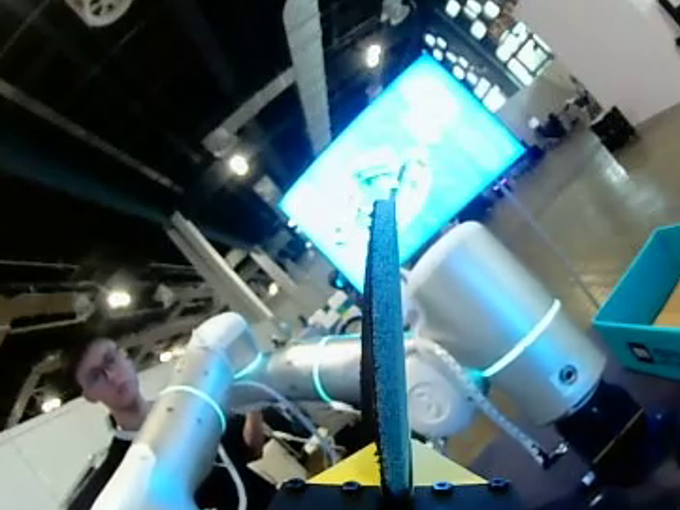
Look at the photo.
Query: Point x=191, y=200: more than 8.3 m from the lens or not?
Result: no
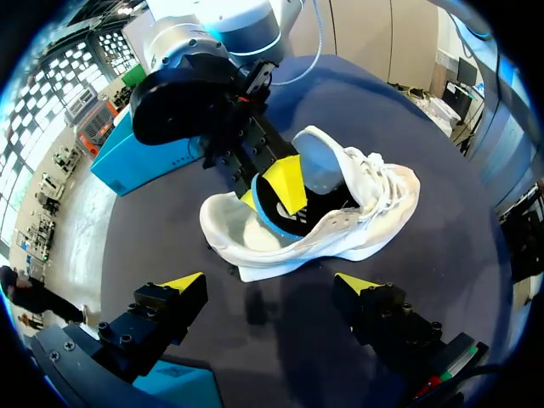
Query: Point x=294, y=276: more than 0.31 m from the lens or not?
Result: no
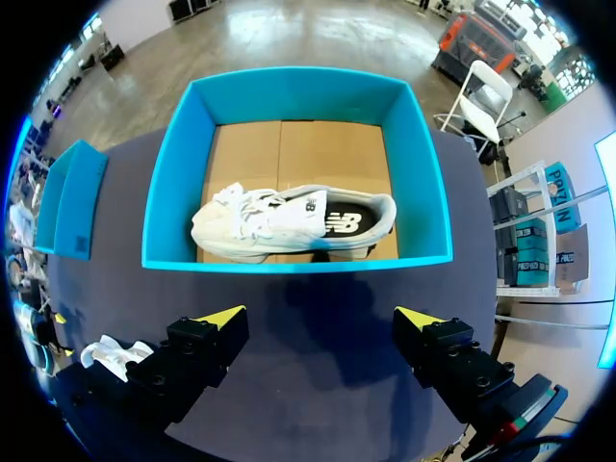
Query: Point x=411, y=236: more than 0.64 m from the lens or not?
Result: no
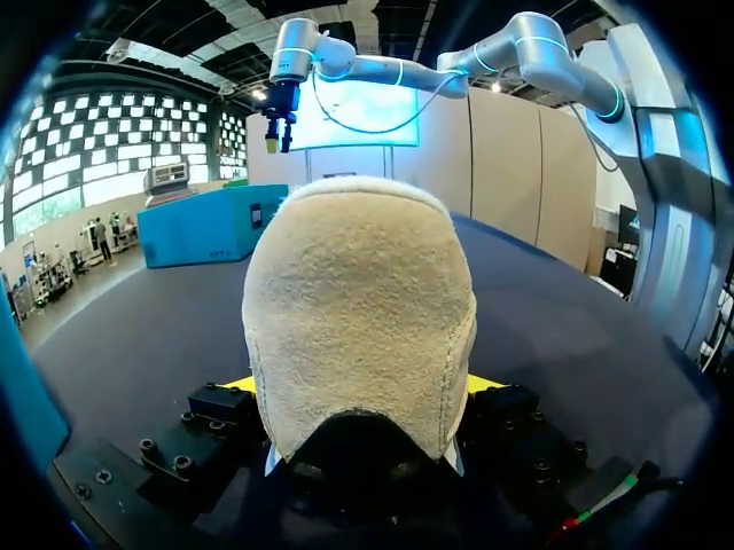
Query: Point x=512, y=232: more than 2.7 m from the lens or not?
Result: no
